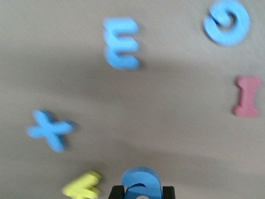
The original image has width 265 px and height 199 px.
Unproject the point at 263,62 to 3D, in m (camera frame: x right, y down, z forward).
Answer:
(0.102, -0.029, 0.186)

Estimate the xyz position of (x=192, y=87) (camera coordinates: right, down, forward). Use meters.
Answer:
(0.049, -0.010, 0.199)

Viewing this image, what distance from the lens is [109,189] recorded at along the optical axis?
0.750 feet

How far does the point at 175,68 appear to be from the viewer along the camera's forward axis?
0.199 metres

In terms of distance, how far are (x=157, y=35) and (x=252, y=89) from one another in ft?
0.279

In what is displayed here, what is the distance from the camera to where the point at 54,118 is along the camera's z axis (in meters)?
0.224

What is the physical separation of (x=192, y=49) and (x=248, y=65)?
0.151ft

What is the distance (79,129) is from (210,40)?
13.3cm

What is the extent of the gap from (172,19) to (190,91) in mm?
58

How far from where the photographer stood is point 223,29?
186 millimetres

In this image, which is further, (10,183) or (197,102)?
(10,183)

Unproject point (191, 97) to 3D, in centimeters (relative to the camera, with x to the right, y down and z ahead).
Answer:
(4.9, -0.2, 20.0)

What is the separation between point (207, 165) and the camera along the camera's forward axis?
8.20 inches

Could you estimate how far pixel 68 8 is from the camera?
205 millimetres

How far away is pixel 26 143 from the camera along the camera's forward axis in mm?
233

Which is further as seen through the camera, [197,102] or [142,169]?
[197,102]

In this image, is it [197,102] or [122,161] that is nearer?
[197,102]

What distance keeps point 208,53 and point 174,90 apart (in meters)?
0.040

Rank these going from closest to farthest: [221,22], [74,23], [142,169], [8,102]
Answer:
[142,169], [221,22], [74,23], [8,102]

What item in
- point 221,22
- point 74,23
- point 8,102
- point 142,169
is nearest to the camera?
point 142,169

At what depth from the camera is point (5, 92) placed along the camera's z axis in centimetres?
22.7

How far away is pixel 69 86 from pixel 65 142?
1.96 inches

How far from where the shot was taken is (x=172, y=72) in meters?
0.200
